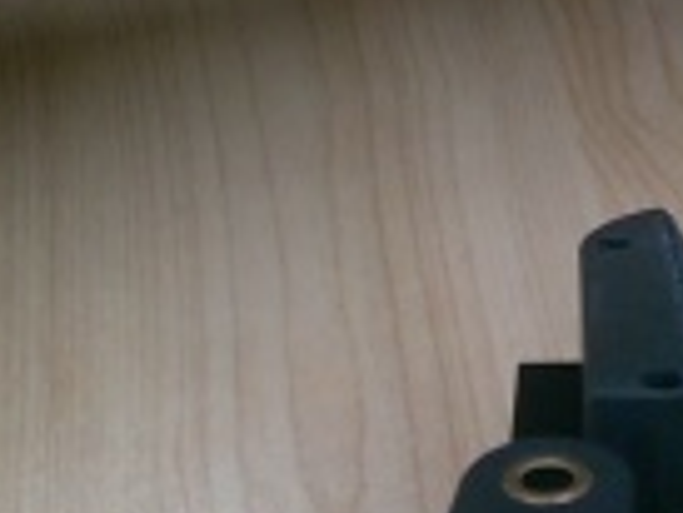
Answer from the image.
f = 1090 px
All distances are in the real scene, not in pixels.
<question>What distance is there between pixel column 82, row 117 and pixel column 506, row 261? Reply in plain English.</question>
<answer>I get 70 millimeters.</answer>
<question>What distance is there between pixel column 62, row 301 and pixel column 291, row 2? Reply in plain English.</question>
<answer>I get 64 millimeters.</answer>
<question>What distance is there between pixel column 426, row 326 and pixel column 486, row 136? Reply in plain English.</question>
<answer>I get 35 millimeters.</answer>
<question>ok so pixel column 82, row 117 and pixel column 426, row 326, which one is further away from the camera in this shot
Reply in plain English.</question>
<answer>I think pixel column 82, row 117.</answer>
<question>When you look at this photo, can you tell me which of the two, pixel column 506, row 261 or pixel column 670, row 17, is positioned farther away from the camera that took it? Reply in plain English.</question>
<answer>Pixel column 670, row 17, I'd say.</answer>
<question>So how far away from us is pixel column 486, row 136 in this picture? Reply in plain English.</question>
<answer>The depth is 173 millimeters.</answer>
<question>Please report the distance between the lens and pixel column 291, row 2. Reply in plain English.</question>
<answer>I'd estimate 191 millimeters.</answer>
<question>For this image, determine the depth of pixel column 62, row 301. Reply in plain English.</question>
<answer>About 162 millimeters.</answer>
